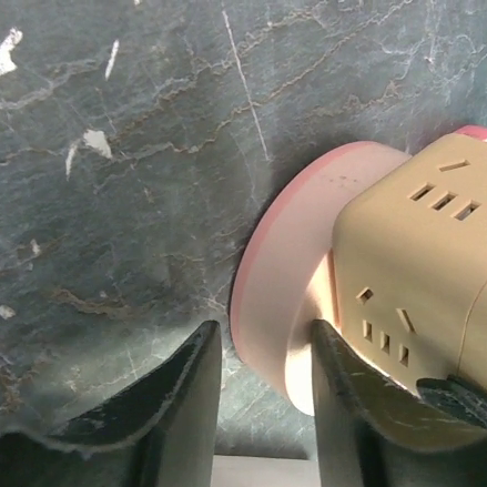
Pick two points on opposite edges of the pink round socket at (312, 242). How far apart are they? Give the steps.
True size: about 8.3 cm
Edge pixels: (262, 376), (349, 145)
Apparent size = sqrt((349 - 262)^2 + (376 - 145)^2) = 247 px
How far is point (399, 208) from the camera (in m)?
0.122
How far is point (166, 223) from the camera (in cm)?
12.7
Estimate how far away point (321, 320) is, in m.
0.141
